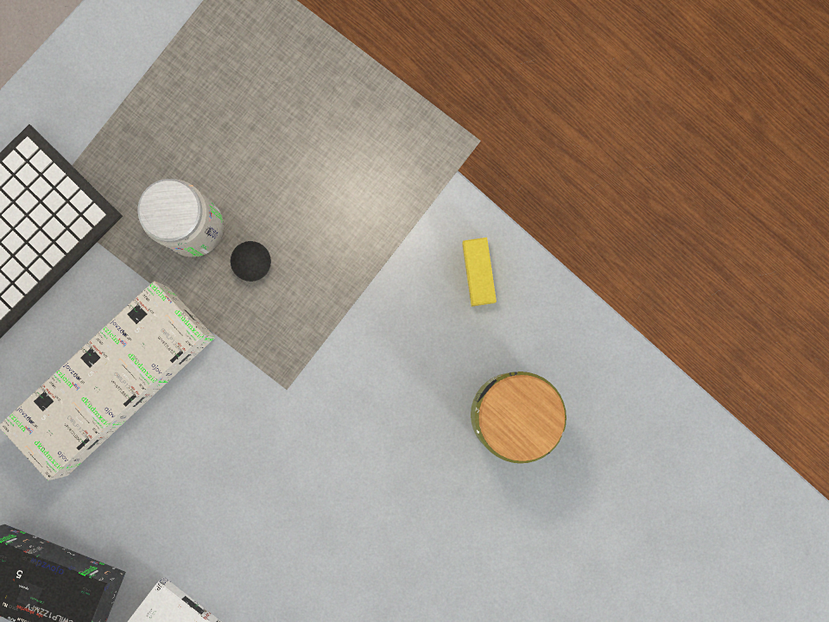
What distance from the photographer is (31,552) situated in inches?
47.04

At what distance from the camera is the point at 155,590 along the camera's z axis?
4.045 ft

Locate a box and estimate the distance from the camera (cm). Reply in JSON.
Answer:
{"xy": [106, 382], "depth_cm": 120.5}

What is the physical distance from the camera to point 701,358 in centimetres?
208.4

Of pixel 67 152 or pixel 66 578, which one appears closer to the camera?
pixel 66 578

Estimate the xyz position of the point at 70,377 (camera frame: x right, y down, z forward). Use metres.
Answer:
(-0.324, 0.062, 1.205)

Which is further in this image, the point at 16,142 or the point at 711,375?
the point at 711,375

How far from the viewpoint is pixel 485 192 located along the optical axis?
2102 millimetres

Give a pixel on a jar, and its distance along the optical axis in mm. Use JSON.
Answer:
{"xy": [180, 218], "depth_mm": 1153}

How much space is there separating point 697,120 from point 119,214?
115.0cm

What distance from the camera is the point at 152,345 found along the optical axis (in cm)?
120.7

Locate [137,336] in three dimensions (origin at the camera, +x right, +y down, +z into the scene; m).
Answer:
(-0.261, 0.024, 1.207)

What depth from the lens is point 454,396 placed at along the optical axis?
1272 millimetres

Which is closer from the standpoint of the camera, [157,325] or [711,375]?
[157,325]

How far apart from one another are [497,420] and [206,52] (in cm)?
48.1

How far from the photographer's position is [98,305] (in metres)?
1.279

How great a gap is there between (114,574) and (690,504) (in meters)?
0.566

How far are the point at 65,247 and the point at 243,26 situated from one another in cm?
28.5

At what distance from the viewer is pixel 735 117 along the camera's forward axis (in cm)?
210.7
